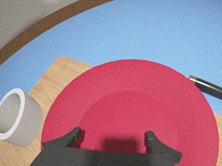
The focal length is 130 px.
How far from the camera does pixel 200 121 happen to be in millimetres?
134

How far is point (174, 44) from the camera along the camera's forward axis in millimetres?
245

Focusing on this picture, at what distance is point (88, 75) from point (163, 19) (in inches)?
10.08

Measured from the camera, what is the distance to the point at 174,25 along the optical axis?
0.287 meters

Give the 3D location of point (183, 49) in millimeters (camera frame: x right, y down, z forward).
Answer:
(144, -71, 232)

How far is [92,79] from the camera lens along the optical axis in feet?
0.701

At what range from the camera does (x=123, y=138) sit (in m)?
0.159

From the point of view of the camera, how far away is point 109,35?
0.309 m

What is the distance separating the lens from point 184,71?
0.201 metres

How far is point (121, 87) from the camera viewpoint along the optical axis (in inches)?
8.00

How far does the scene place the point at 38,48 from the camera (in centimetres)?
36.8

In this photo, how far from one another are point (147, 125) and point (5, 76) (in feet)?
1.440

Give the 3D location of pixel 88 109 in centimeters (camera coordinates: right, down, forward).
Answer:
(-3.4, 4.0, 19.6)

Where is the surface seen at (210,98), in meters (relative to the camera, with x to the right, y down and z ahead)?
(0.152, 0.022, 0.161)

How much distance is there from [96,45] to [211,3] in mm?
507

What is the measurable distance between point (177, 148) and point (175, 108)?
5.5 cm
